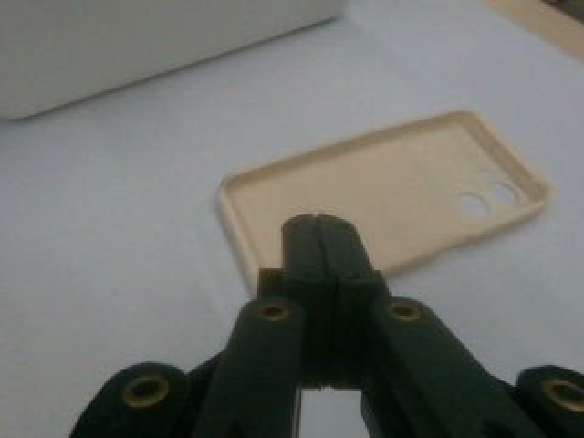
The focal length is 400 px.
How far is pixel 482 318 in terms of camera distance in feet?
0.607

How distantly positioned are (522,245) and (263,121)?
0.525 feet

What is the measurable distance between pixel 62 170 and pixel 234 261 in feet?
0.367

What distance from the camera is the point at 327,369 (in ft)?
0.239

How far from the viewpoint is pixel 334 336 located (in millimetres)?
73

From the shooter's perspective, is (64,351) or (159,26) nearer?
(64,351)

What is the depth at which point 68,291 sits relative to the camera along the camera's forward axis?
0.178m

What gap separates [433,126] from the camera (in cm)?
24.8

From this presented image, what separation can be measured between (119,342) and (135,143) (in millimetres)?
116

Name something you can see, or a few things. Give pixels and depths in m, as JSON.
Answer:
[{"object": "beige phone case", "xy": [389, 188], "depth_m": 0.222}]

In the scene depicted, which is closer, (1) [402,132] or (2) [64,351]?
(2) [64,351]

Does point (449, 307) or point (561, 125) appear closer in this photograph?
point (449, 307)

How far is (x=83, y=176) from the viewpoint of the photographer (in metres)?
0.213

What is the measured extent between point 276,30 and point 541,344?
0.810ft

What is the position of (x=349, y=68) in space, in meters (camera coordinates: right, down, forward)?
(0.040, -0.106, 0.280)

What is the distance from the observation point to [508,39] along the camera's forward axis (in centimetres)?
31.4

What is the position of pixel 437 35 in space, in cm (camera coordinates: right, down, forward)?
(11.2, -14.2, 30.9)

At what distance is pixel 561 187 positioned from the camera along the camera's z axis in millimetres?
232
